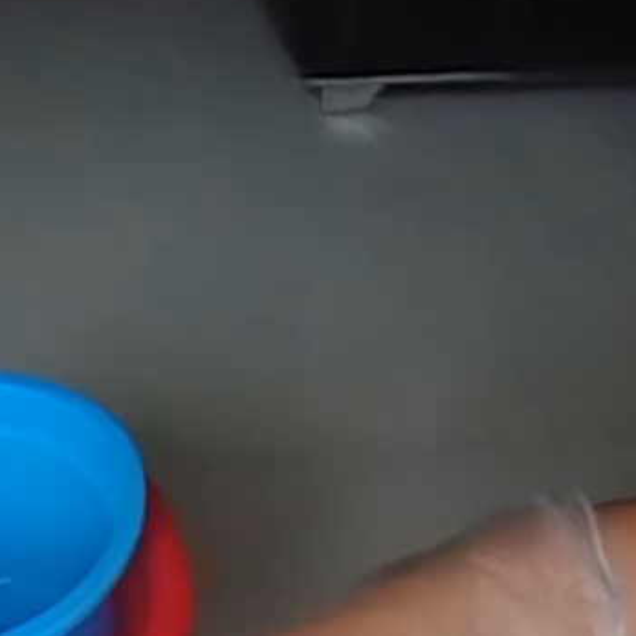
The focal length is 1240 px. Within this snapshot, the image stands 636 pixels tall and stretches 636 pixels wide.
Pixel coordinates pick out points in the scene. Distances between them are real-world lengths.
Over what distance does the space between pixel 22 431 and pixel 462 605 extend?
44.7cm

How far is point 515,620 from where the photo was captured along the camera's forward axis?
0.286 metres

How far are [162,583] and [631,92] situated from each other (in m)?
1.822

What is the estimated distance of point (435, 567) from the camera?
0.293m

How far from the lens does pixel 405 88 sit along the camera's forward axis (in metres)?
2.004

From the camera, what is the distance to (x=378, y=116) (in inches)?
80.75

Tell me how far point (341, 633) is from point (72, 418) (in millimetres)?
422

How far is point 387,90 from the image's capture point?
199.3 cm

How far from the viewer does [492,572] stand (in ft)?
0.952

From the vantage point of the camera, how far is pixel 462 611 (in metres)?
0.285

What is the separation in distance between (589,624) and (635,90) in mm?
2065

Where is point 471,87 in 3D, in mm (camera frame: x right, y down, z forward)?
(245, -369, 2031)

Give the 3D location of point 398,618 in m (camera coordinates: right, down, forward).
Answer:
(0.018, 0.068, 0.280)

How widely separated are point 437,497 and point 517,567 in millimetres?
962

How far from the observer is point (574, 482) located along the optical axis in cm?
126.5

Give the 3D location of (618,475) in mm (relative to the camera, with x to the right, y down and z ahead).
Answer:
(306, 161, 1291)

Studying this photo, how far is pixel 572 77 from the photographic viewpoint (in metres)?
2.109
